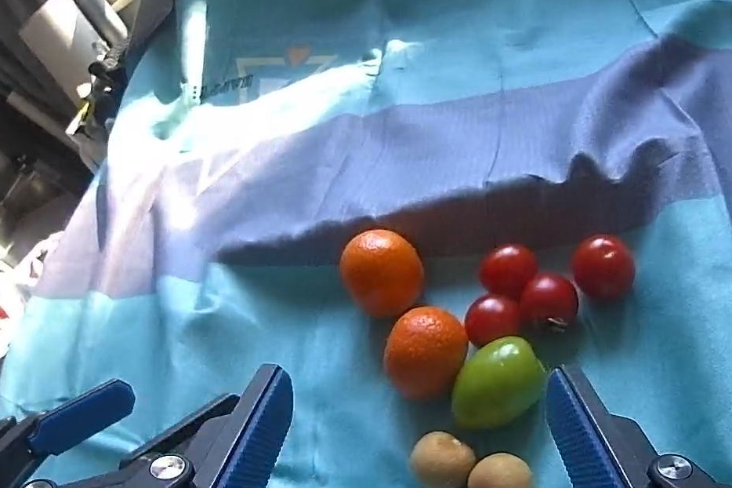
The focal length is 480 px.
Query: In this photo, which way must the green fruit located at x=498, y=386 travel vertically to reach the blue cloth located at x=697, y=21: up or down?
Result: Up
Query: is a 70 millimeters opening between the fingers too small for the green fruit located at x=498, y=386?
Result: No
Query: Toward the blue cloth located at x=697, y=21: must the green fruit located at x=498, y=386 shift left or right in the frame?
Result: Right
Query: The orange located at x=428, y=344 is the target. Which way does the blue cloth located at x=697, y=21 have to move in the image to reach it, right or left?
Result: Left
Query: As seen in the frame, should the blue cloth located at x=697, y=21 be carried up or down to reach the orange located at x=428, y=344?
Result: Down
